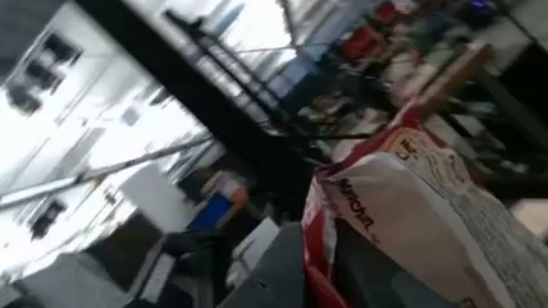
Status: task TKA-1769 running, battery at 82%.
**Does the camera see the red packet at pixel 423,217 from a shorter distance than the surface at 501,178?**
Yes.

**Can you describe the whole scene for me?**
A shiny red and cream food packet with printed text is close to the camera on the right, with dark gripper parts at the bottom. The view is tilted, and behind it is a blurry, cluttered indoor space with dark metal bars and bright white areas on the left. Assorted items are piled up in the background.

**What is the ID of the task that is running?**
TKA-1769

**From this vantage point, how far off is the surface at 73,219? (in feet)**
Approx. 11.9ft.

**If I drew a straight line from the red packet at pixel 423,217 to the surface at 103,198, how long would it be? (in feet)**
Approx. 13.1ft.

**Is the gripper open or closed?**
It looks closed on the packet, though the blur makes it hard to be certain.

